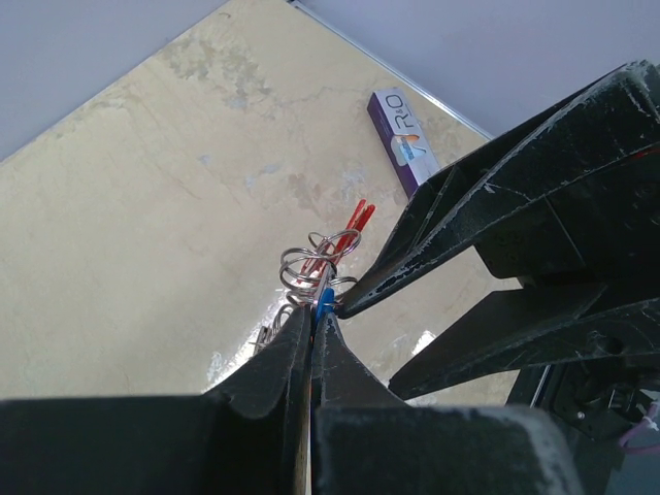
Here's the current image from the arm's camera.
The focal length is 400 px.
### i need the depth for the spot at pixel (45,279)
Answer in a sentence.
I'd say 464mm.

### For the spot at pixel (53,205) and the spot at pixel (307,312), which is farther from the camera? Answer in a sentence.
The spot at pixel (53,205) is further away.

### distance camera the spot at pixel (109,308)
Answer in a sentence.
The depth is 466mm.

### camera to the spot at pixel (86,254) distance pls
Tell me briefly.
Close to 483mm.

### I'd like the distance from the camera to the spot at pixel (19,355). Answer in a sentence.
It's about 431mm away.

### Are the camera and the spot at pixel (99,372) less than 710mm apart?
yes

